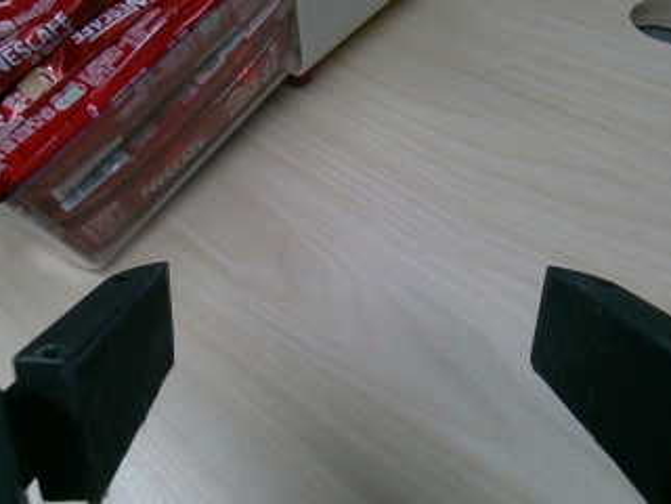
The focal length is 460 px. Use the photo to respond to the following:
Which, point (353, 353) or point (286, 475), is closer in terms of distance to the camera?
point (286, 475)

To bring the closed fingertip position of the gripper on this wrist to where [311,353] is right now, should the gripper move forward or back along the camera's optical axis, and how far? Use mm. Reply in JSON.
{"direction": "forward", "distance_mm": 68}

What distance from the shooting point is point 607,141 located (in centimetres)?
23.8

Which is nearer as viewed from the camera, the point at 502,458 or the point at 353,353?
the point at 502,458

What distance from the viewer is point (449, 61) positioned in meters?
0.275

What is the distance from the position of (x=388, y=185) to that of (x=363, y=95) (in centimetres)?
6.7

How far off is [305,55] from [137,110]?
100 mm

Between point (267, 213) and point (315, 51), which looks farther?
point (315, 51)

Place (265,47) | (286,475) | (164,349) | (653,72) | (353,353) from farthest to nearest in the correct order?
(653,72) → (265,47) → (353,353) → (286,475) → (164,349)

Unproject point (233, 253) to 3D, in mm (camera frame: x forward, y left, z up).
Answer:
(206, 47, 0)

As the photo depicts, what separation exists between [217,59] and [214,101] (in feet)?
0.060

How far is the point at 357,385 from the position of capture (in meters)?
0.174

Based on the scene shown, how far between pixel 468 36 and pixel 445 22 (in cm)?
2.0

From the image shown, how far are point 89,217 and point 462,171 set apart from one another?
0.172 m

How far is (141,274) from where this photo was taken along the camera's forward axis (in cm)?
8.3

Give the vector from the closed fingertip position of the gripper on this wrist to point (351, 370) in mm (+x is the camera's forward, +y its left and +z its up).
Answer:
(64, -4, -39)

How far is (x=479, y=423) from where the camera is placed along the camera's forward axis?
166 millimetres

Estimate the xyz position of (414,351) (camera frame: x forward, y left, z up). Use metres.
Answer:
(0.181, -0.030, -0.039)

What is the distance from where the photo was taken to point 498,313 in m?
0.188

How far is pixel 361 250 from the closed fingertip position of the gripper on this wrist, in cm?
9.4

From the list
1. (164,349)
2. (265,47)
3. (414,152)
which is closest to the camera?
(164,349)

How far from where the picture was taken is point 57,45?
0.608 feet

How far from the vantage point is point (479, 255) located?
0.667ft

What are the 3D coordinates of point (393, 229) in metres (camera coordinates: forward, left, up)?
(0.211, -0.026, 0.010)

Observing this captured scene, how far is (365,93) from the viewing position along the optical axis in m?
0.262

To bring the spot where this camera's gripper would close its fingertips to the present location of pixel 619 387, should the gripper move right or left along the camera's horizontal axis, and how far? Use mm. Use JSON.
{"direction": "right", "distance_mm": 45}

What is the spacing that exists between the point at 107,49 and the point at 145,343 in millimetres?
150
